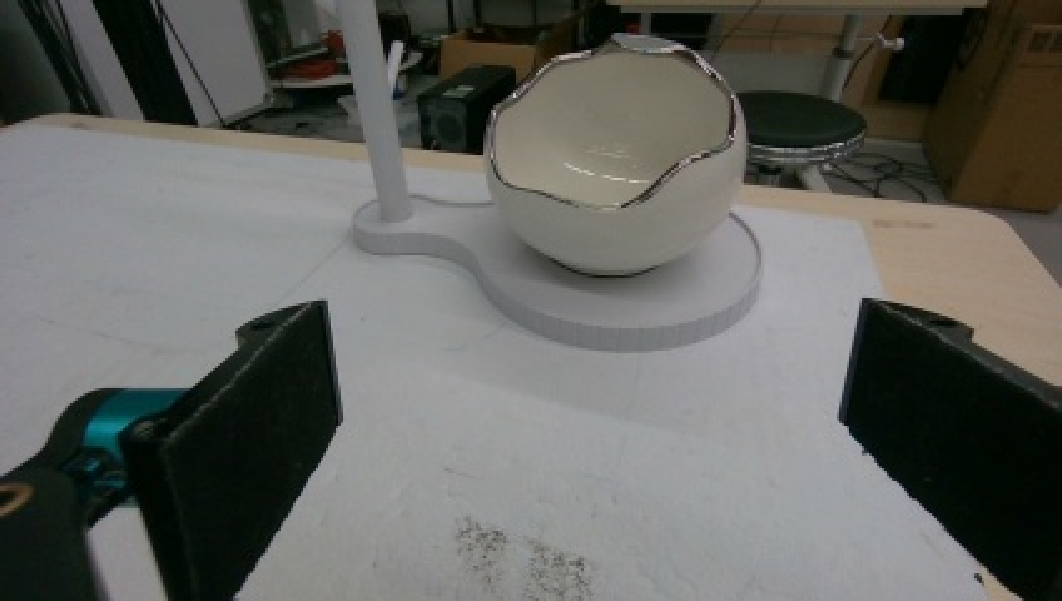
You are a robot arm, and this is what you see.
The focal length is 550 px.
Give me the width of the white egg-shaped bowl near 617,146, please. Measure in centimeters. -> 12.3cm
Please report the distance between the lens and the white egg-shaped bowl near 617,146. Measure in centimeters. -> 33.0cm
